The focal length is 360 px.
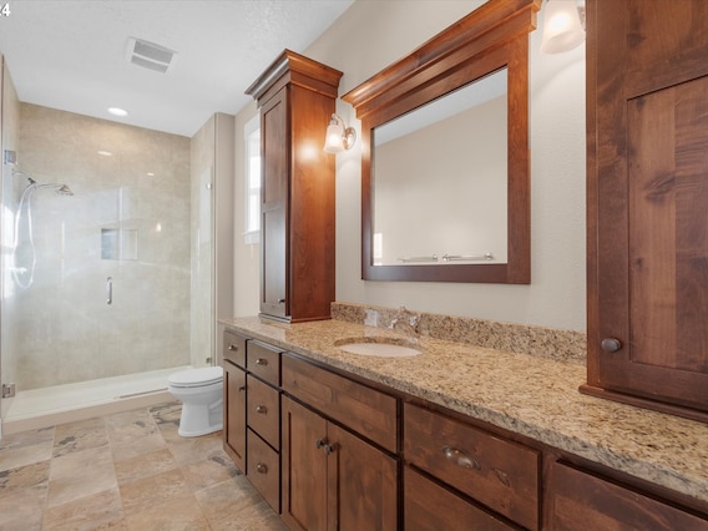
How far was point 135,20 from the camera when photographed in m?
2.21

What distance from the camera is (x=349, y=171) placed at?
2.13 metres

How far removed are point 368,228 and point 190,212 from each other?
300 centimetres

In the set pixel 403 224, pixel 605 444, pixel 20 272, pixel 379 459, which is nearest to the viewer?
pixel 605 444

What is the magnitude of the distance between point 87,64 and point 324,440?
3.11 meters

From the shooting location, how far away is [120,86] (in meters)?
2.99

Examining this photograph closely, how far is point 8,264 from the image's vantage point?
293 cm

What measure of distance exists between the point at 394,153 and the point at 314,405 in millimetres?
1251

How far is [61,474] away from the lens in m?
2.14

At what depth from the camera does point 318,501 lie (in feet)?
4.41

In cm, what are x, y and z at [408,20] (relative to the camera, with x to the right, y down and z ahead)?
(26, -118, 175)

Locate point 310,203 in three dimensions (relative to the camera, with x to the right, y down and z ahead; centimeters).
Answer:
(-25, -36, 216)

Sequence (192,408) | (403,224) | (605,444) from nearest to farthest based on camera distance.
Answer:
1. (605,444)
2. (403,224)
3. (192,408)

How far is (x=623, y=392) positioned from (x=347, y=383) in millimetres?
740

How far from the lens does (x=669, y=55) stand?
28.8 inches

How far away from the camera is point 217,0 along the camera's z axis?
2.05 metres

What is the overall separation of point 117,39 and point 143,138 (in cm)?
169

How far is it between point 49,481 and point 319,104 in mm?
2681

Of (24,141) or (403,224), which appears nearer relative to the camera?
(403,224)

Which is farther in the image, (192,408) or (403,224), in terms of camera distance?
(192,408)

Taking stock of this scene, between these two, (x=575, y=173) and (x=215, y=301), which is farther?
(x=215, y=301)

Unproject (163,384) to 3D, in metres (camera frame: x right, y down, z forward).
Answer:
(-1.83, 1.15, 3.51)

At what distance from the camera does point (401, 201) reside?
1.81 meters
